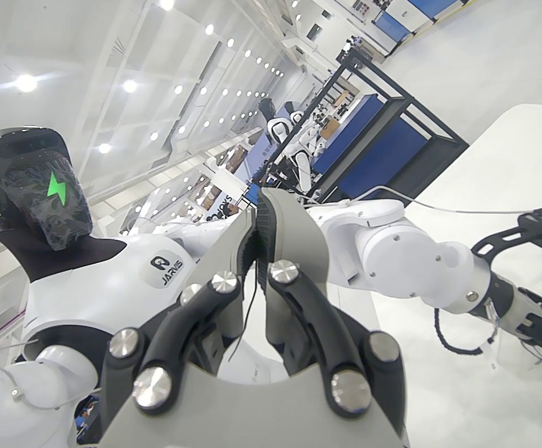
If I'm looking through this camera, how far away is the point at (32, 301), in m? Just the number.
0.40

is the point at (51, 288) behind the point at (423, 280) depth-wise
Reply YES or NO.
YES.

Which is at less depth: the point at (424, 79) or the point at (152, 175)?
point at (424, 79)

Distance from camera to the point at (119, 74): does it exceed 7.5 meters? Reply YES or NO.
NO.

